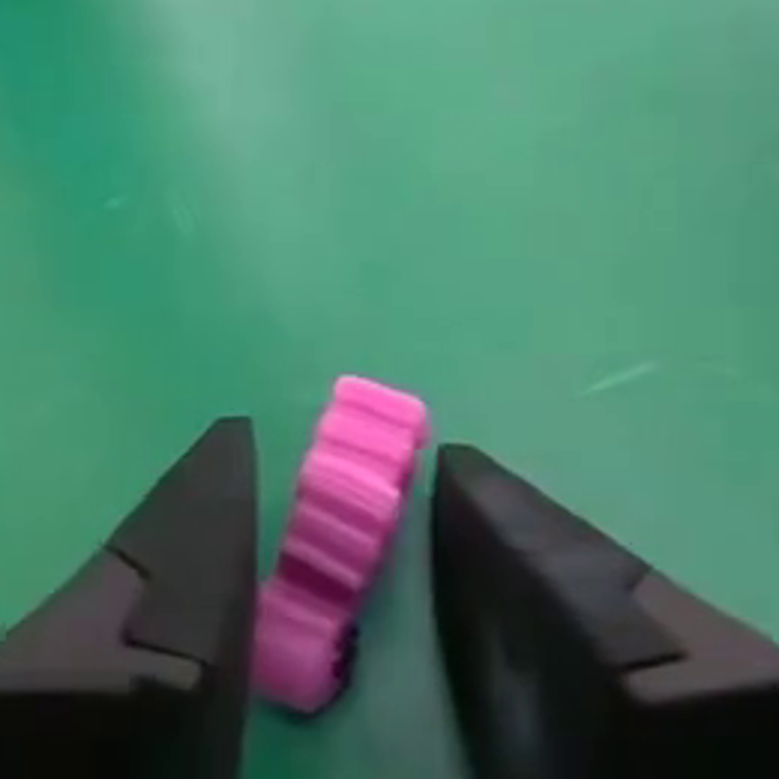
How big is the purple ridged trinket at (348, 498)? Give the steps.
Actual span ≈ 3.3 cm
Edge pixels: (282, 705), (385, 386)
Apparent span = sqrt((385 - 282)^2 + (705 - 386)^2) = 335 px
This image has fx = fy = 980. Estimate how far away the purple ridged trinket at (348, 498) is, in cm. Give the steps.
Depth = focal length * actual span / apparent span = 980 * 3.3 / 335 = 9.7 cm
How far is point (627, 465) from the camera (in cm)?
10.3
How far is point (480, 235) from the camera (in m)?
0.121
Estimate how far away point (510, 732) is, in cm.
7.9
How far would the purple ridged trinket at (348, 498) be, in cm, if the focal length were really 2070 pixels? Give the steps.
Depth = focal length * actual span / apparent span = 2070 * 3.3 / 335 = 20.4 cm
